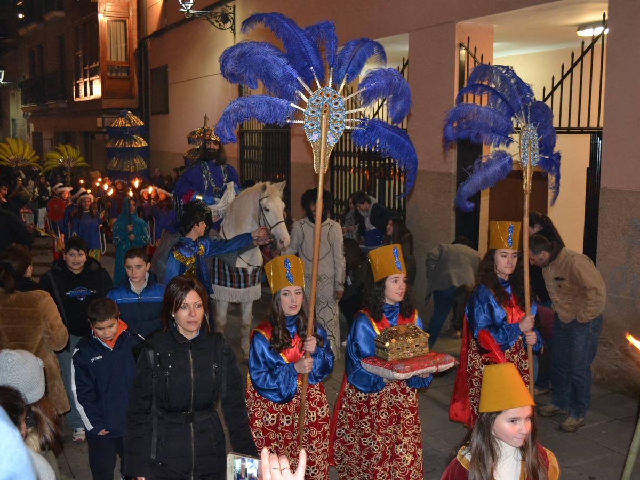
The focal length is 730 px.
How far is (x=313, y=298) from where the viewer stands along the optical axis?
4.63 meters

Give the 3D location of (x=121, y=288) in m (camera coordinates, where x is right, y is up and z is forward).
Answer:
(-1.57, -0.38, 5.80)

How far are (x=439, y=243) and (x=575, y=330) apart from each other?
353cm

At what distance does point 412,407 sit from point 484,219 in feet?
18.0

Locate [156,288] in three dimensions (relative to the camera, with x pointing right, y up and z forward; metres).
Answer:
(-1.31, -0.39, 5.83)

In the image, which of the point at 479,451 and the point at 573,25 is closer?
the point at 479,451

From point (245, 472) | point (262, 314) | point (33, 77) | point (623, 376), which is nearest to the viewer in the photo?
point (245, 472)

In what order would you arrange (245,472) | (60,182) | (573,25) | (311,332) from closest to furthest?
(245,472) → (311,332) → (573,25) → (60,182)

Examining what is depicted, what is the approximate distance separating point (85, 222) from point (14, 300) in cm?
631

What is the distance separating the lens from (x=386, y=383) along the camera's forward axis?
5135mm

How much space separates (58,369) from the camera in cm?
614

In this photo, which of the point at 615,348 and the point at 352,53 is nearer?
the point at 352,53

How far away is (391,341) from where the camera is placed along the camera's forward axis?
4.98 metres

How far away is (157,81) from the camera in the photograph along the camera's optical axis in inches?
920

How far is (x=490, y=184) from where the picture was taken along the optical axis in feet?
19.9

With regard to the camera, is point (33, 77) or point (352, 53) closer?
point (352, 53)

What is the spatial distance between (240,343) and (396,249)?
188 inches

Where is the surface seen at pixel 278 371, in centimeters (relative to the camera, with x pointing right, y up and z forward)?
(-27, -85, 474)

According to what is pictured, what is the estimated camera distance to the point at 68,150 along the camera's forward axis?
21343 mm

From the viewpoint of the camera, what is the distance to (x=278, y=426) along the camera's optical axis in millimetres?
4836

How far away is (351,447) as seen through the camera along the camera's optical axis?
5275 millimetres

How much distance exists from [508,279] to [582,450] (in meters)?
1.72

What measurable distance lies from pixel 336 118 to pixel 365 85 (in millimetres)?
430
